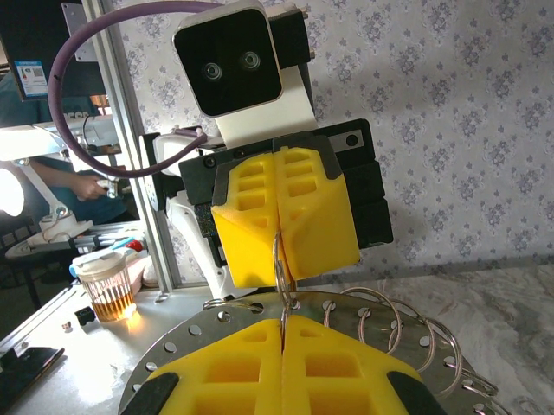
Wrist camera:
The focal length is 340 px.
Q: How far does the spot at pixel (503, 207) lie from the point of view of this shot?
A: 696 millimetres
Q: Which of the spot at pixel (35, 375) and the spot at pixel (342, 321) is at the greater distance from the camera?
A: the spot at pixel (35, 375)
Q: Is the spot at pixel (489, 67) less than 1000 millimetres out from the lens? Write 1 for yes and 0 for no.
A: 1
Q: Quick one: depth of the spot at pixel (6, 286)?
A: 2100 millimetres
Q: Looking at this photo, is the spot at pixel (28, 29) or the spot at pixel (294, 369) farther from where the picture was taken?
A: the spot at pixel (28, 29)
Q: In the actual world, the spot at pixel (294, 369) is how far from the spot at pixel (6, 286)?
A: 2696 millimetres
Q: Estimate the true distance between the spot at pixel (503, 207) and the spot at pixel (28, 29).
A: 1032 millimetres
